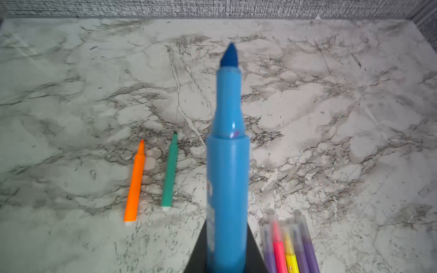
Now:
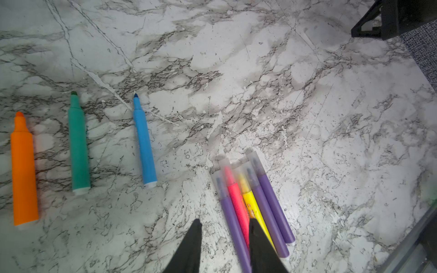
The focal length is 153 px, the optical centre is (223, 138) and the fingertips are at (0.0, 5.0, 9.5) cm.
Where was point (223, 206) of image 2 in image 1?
[266, 259]
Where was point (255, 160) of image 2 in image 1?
[303, 224]
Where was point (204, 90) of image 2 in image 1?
[266, 146]
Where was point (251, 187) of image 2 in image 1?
[295, 251]
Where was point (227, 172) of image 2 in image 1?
[275, 228]
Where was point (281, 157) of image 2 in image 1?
[329, 228]
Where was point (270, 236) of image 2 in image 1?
out of view
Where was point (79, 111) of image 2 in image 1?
[176, 146]
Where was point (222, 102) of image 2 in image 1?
[280, 161]
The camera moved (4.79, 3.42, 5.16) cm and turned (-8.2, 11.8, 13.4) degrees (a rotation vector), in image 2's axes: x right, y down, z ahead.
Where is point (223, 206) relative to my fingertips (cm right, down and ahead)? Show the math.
In image 1: (266, 259)
Lens distortion: small
Without the rotation = (266, 259) rotated by (8.2, -11.8, -13.4) degrees = (252, 215)
Disparity in x = 252 − 223 = 29 px
Pixels from centre = 252 − 223 = 29 px
Depth = (focal length × move right − pixels from centre × move ahead) / disparity = (153 × 4.79 − 29 × 5.16) / 29 = (732.87 − 149.64) / 29 = 583.23 / 29 = 20.1 cm
Right of the camera ≈ 0.0 cm
Down from the camera ≈ 8.3 cm
From the fingertips = (right, down, depth) − fingertips = (0.0, 8.3, 20.1) − (0.0, 5.0, 9.5) = (0.0, 3.3, 10.6) cm
Between the fingers? no
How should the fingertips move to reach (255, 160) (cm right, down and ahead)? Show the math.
In image 1: (303, 224)
Lens distortion: small, but non-square pixels can throw off triangulation
Depth by eye ≈ 22.5 cm
Right of the camera ≈ 4.8 cm
Down from the camera ≈ 3.0 cm
From the fingertips = (right, down, depth) − fingertips = (4.8, 3.0, 22.5) − (0.0, 5.0, 9.5) = (4.8, -2.0, 13.0) cm
Between the fingers? no
